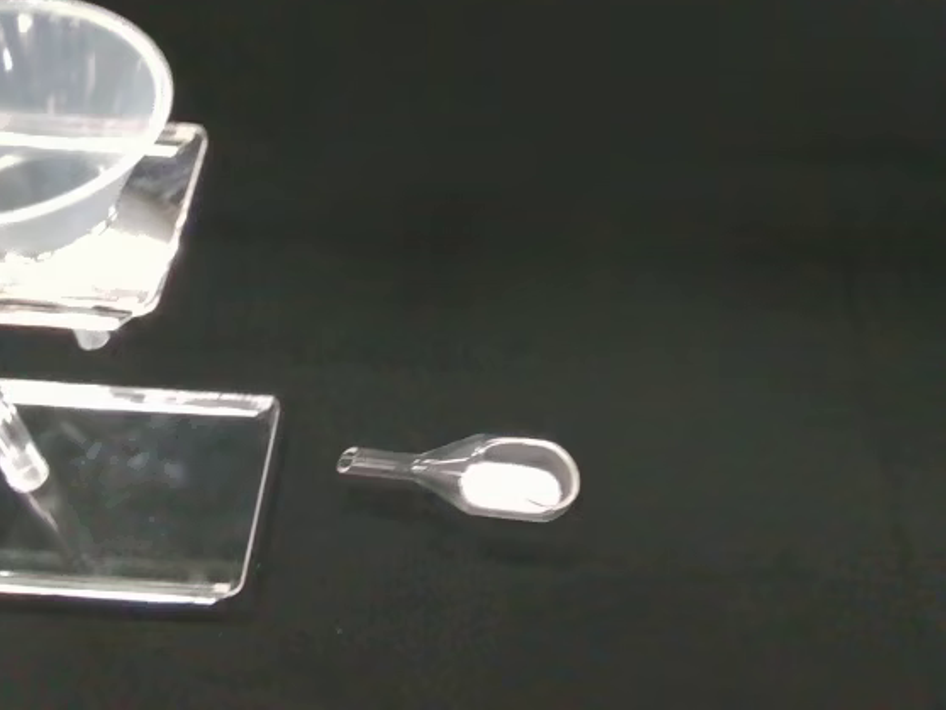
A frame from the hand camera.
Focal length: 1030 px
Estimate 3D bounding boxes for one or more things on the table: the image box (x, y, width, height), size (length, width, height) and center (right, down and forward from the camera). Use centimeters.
clear glass scoop: [337, 434, 243, 88], [10.6, 3.2, 2.1], [-0.7, 5.4, 46.2] cm

